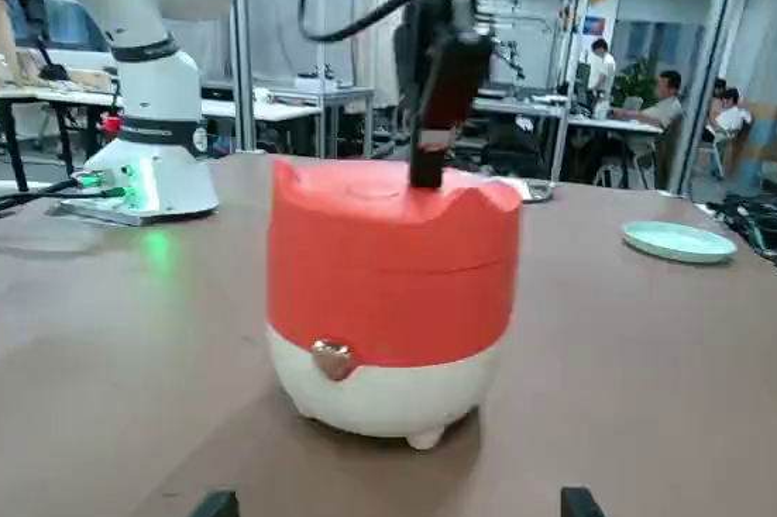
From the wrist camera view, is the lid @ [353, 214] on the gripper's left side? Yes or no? Yes
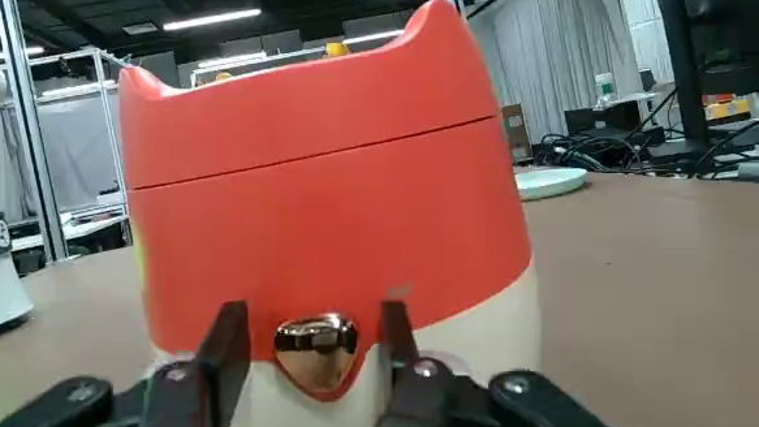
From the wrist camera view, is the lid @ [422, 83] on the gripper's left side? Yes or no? No
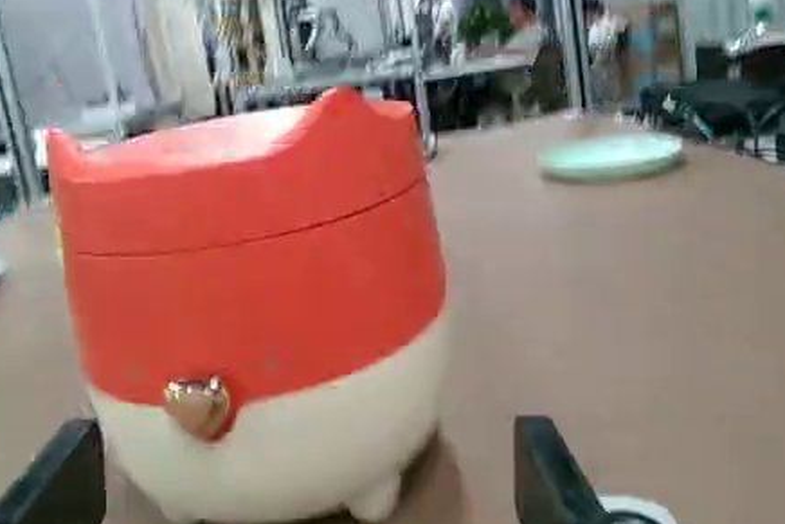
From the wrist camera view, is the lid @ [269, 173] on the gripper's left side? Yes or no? Yes
